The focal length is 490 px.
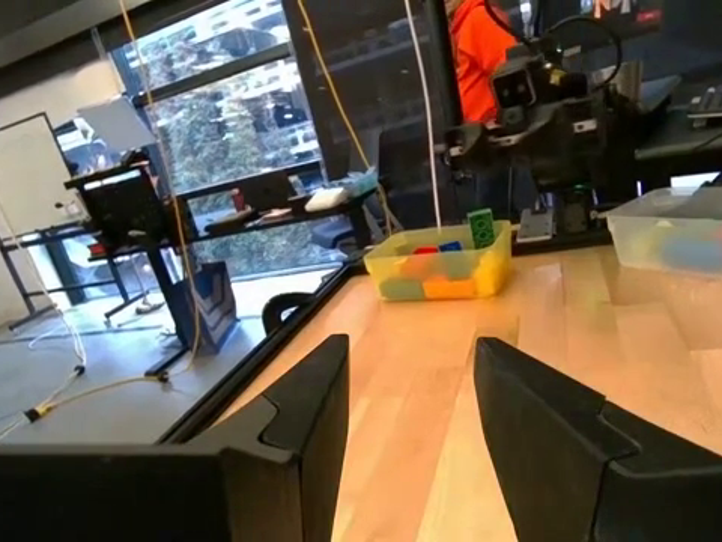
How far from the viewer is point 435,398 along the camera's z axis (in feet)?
1.435

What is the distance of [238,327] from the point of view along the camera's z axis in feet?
10.943

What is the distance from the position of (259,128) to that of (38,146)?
1.551 metres

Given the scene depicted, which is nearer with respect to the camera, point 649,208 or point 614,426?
point 614,426

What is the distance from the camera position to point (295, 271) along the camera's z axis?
3860 mm

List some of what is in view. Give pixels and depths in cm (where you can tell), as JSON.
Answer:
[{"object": "yellow tray", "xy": [439, 267], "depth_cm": 62.3}, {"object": "clear tray", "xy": [721, 228]}]

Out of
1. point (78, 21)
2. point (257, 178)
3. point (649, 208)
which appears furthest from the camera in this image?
point (78, 21)

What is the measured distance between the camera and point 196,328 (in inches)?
119.45

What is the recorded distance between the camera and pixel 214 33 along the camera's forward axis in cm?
348.6

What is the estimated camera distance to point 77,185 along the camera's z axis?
2.516 metres

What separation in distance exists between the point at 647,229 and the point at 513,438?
1.871ft

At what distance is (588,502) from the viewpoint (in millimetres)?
61

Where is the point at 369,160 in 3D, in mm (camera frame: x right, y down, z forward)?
(56, -745, 3300)

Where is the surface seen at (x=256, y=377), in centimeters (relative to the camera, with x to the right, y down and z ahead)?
(-12.2, 12.4, 56.5)

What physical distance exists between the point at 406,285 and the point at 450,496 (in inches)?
14.21

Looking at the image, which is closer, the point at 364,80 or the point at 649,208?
the point at 649,208

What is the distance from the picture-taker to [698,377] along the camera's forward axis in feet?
1.226

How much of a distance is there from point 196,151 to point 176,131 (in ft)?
0.705
